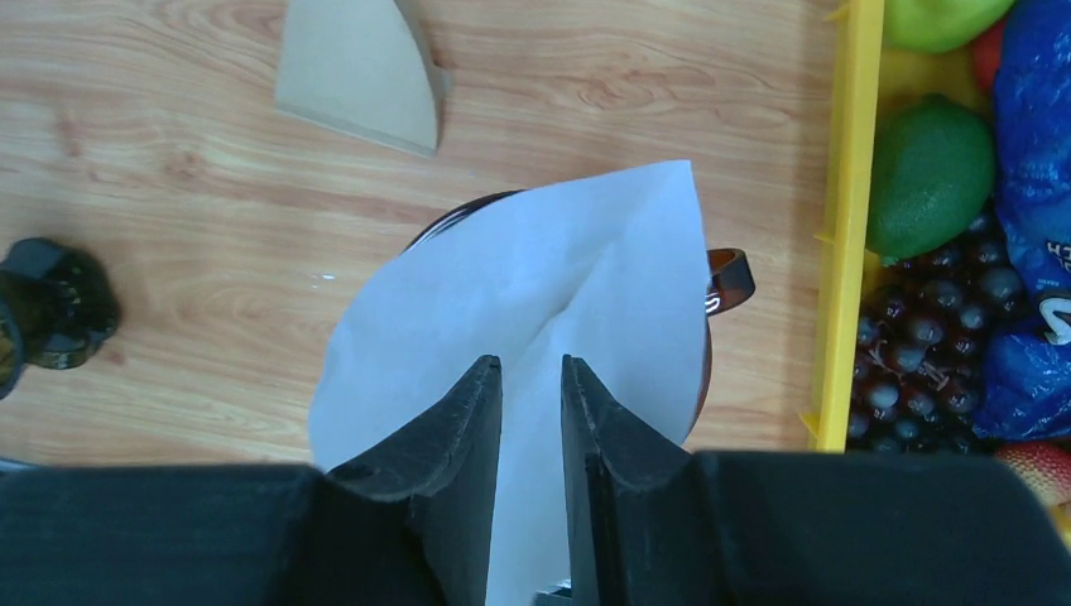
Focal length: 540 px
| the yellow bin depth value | 31 cm |
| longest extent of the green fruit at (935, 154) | 8 cm |
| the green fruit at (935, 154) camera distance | 27 cm |
